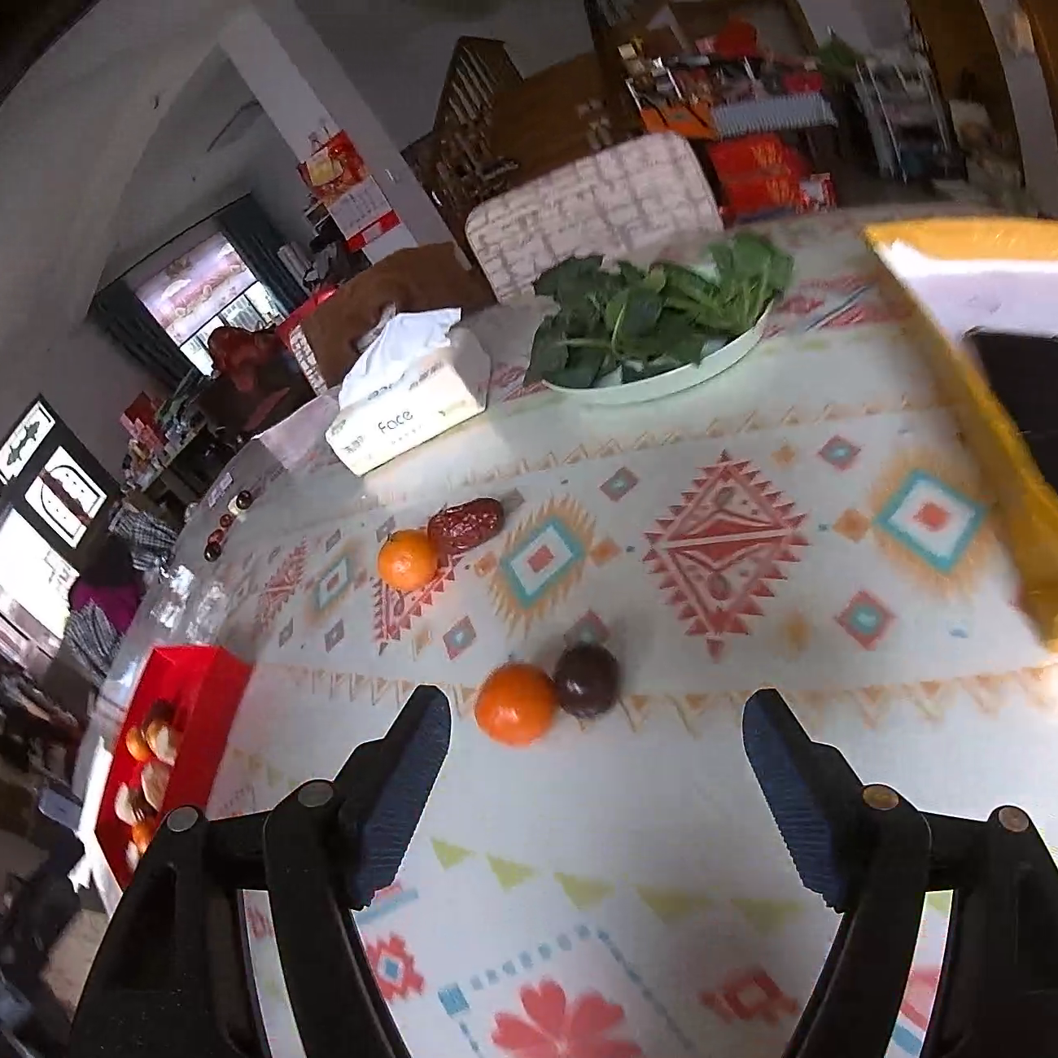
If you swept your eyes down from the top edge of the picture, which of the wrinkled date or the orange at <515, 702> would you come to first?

the wrinkled date

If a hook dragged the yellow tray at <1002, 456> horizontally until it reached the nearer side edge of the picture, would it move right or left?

right

